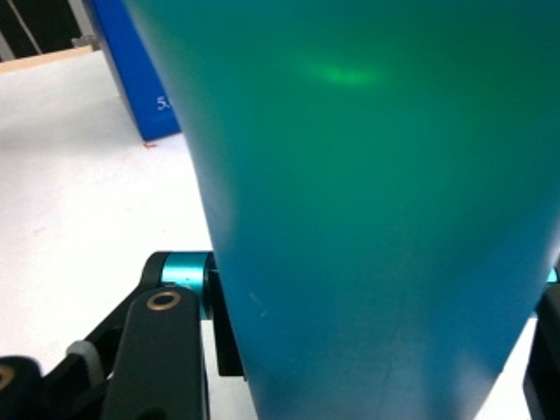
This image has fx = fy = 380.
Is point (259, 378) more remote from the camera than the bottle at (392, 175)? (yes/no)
yes
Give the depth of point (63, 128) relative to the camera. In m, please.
~0.344 m
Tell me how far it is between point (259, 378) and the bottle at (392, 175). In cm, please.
~5.6 cm
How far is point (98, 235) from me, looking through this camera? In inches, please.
~9.8 in
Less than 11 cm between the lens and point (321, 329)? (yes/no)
yes
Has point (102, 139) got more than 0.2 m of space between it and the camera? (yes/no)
yes
